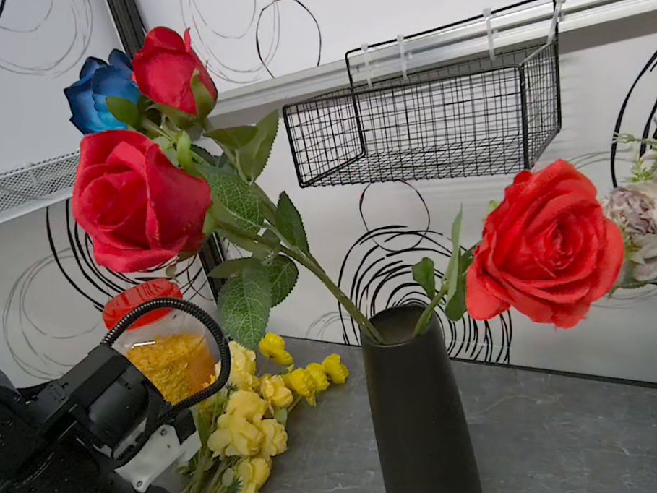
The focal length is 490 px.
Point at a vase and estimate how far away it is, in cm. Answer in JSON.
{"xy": [415, 398], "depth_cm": 42.4}
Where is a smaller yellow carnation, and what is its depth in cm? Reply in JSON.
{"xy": [285, 356], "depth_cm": 78.6}
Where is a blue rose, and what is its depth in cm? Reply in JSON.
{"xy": [107, 79], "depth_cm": 34.1}
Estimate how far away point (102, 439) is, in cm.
40.3
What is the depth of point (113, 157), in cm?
22.2
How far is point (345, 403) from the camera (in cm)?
72.0
